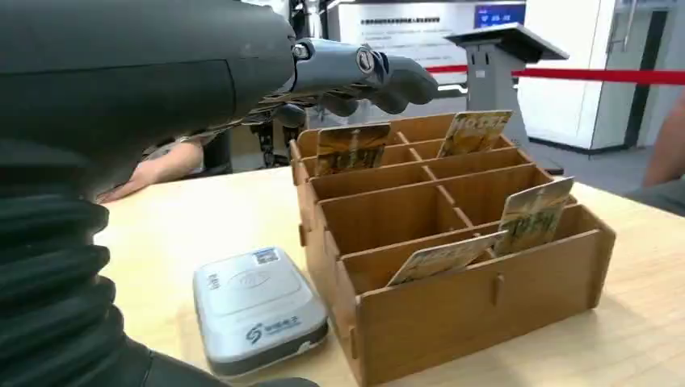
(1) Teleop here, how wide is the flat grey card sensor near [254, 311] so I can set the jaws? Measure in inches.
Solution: I'd put it at 3.2in.
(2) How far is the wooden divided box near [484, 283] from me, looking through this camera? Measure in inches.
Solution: Around 8.6in.
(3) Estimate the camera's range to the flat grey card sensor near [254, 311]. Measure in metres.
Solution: About 0.248m from the camera.
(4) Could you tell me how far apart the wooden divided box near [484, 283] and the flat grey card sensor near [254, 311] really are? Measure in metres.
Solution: That's roughly 0.159m.
